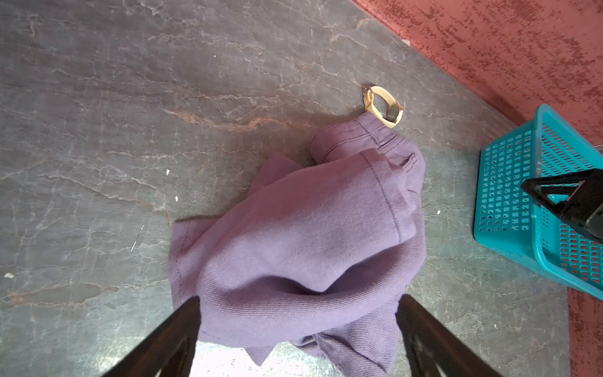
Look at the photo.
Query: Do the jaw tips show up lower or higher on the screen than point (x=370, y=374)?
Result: Higher.
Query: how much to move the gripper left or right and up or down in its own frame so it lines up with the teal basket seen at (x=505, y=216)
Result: Right 14.0 inches, then down 4.5 inches.
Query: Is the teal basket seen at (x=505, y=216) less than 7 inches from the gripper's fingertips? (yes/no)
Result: No.
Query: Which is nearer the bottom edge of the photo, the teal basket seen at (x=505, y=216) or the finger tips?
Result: The finger tips.
